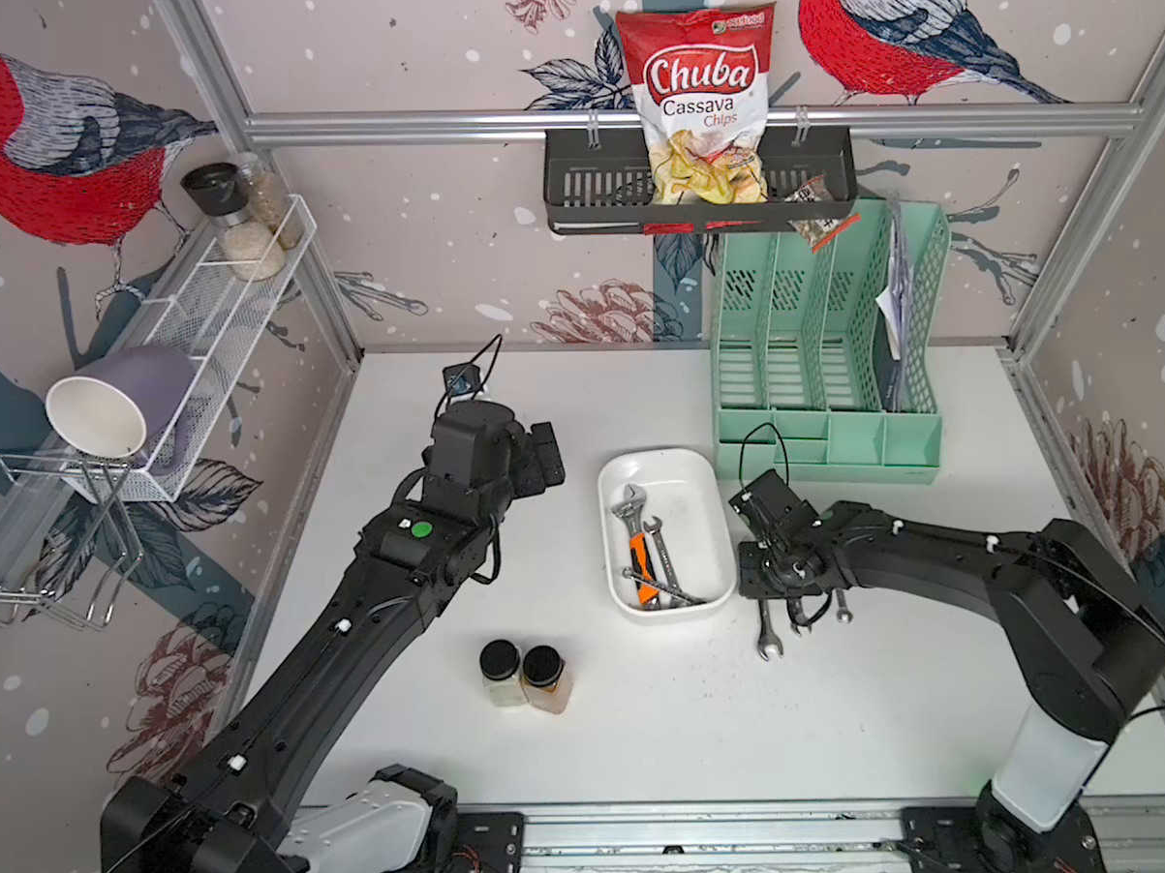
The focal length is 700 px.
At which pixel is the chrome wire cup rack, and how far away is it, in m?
(49, 540), 0.674 m
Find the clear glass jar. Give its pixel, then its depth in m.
(267, 196), 0.864 m
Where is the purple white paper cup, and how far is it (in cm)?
(108, 409), 62.0 cm
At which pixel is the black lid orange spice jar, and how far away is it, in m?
(546, 683), 0.773 m
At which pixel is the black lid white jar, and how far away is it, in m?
(220, 189), 0.792 m
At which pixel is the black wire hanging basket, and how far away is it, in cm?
(596, 179), 96.5 cm
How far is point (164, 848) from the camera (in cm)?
38.5
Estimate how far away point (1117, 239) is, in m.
1.03
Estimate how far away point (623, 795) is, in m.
0.79
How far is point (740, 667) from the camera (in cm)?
87.7
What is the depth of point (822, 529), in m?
0.69
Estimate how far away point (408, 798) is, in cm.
63.1
